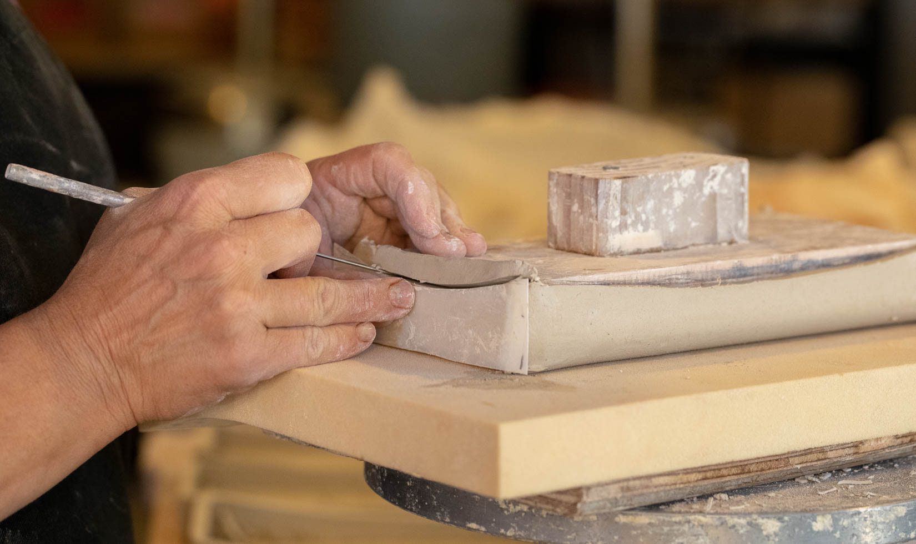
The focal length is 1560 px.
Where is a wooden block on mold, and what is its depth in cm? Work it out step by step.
Location: (649, 204)
Edges: (548, 213), (745, 195)
Size in the image = √((745 - 548)² + (213 - 195)²) = 198 px
Real size ≈ 8.7 cm
Depth = focal length · real size / size in the image = 1560 · 8.7 / 198 = 68.5 cm
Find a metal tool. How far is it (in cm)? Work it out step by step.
Location: (122, 200)
Edges: (5, 174), (507, 280)
Size in the image = √((507 - 5)² + (280 - 174)²) = 513 px
Real size ≈ 20.1 cm
Depth = focal length · real size / size in the image = 1560 · 20.1 / 513 = 61.1 cm
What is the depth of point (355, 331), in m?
0.632
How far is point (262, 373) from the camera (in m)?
0.610
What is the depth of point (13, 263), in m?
0.684
